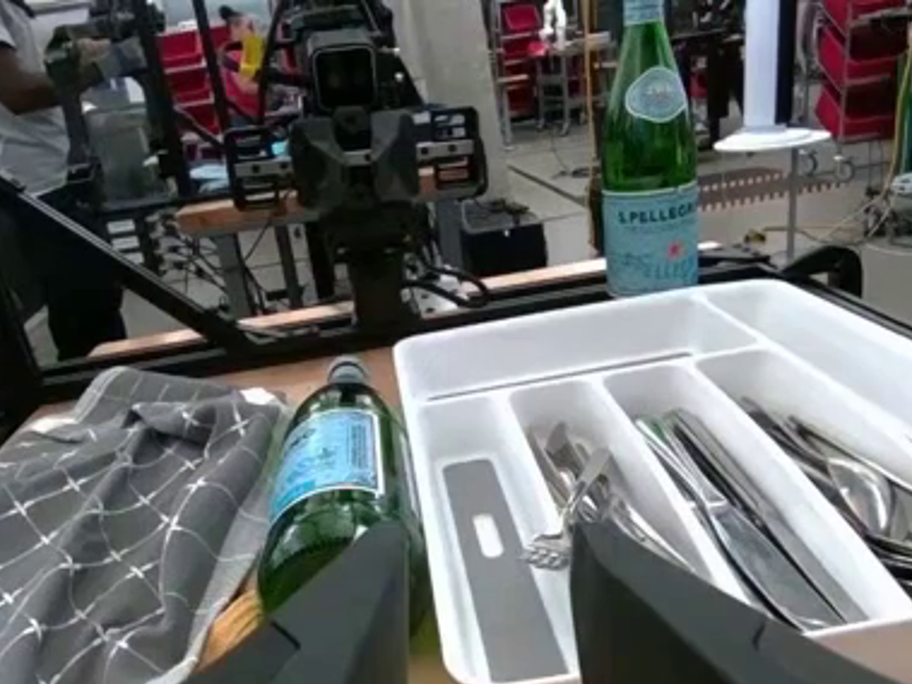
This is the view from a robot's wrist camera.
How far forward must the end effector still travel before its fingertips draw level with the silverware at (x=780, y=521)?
0.238 m
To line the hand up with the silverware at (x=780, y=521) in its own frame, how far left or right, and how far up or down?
Right 0.162 m and down 0.115 m
